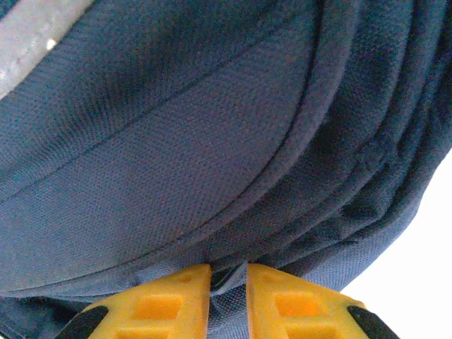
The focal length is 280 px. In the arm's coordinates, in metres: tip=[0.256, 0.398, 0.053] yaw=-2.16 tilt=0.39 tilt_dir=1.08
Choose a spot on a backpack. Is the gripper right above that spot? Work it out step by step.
Backpack: pixel (212, 141)
Where the gripper would land: (228, 277)
Error right in the image: about -0.006 m
Error up in the image: about 0.048 m
Image right, in the arm's axes = (cos(yaw), sin(yaw)) = (cos(-2.16), sin(-2.16)) = (-0.556, -0.831)
Image up, in the arm's axes = (-sin(yaw), cos(yaw)) = (0.831, -0.556)
Move = error right * image right + error up * image up = -0.006 * (-0.556, -0.831) + 0.048 * (0.831, -0.556) = (0.043, -0.022) m
Goal = tip + move = (0.256, 0.398) + (0.043, -0.022) = (0.299, 0.376) m
Length of the move = sqrt(0.043^2 + (-0.022)^2) = 0.048 m
Lined up (within 0.02 m)? 0.048 >= 0.02, so no
